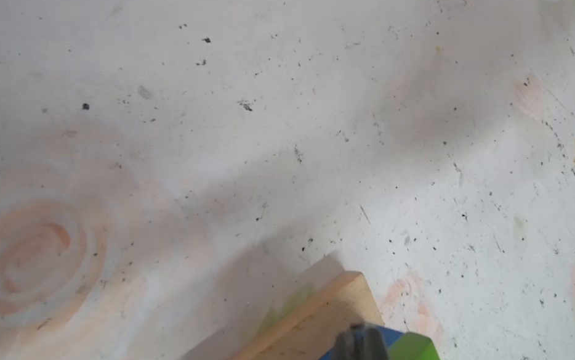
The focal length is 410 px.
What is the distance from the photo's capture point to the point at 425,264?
8.36 inches

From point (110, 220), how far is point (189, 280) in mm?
34

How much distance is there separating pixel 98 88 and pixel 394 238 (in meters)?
0.142

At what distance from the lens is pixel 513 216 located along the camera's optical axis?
0.796 ft

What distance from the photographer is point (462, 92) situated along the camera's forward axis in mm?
237

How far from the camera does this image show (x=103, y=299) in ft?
0.522

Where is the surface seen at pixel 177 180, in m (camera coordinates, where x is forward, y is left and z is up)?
(0.171, 0.040, 0.001)

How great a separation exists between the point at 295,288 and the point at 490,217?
0.421 ft

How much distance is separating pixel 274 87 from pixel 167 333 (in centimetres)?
9.9

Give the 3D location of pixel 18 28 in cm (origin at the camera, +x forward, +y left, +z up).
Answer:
(15.6, 9.0, 5.0)

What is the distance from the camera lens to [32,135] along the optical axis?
155mm

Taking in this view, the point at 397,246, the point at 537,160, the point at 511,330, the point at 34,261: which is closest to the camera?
the point at 34,261

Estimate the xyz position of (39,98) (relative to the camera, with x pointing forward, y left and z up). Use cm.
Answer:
(15.7, 8.2, 2.7)

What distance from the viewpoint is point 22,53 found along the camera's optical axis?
0.512 feet

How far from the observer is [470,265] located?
224mm

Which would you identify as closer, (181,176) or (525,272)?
(181,176)

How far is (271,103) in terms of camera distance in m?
0.189

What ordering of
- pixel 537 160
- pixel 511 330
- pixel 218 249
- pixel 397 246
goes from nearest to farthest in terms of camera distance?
pixel 218 249 → pixel 397 246 → pixel 511 330 → pixel 537 160

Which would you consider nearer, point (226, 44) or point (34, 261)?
point (34, 261)

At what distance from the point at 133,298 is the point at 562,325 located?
24.7cm

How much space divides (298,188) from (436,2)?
146mm

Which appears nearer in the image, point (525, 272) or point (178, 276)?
point (178, 276)

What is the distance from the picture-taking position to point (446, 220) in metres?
0.221
